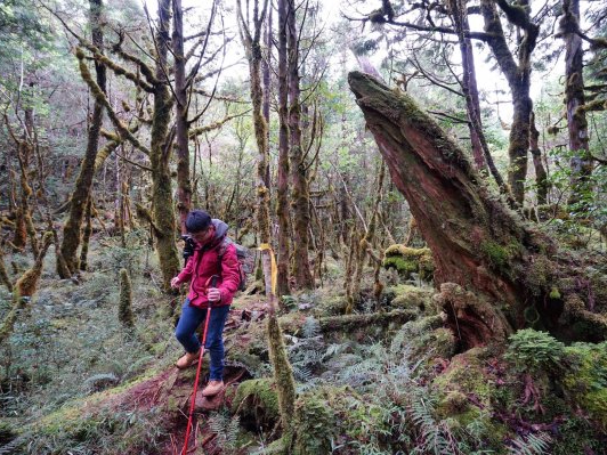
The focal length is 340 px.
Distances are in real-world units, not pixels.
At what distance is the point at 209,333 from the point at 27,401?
3.11 meters

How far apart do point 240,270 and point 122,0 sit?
12.1 m

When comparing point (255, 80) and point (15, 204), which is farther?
point (15, 204)

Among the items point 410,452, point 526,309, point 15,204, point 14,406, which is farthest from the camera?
point 15,204

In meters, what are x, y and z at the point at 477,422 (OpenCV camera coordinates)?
(1.29, 1.44, 2.51)

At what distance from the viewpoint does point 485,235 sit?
364cm

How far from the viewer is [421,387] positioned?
2.97 m

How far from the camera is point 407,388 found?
2984 millimetres

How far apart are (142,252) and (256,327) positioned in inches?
317

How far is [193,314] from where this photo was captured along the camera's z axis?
4.06m

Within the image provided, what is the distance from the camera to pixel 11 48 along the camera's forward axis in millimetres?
11550

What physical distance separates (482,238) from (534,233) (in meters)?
0.76

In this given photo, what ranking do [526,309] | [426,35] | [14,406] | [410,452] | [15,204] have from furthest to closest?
1. [15,204]
2. [426,35]
3. [14,406]
4. [526,309]
5. [410,452]

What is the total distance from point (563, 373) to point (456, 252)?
151 centimetres

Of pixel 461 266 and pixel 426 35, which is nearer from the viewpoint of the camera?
pixel 461 266

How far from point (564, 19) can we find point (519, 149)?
2857mm

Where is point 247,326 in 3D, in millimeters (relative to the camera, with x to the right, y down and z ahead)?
(-894, 1575, 5465)

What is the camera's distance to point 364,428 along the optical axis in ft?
8.33

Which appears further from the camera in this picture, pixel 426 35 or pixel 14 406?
pixel 426 35

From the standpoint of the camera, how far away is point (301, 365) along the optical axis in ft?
13.2

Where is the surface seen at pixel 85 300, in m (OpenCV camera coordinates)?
(-5.54, 1.85, 8.81)

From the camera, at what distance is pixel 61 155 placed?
19.0m

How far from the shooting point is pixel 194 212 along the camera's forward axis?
3726 millimetres
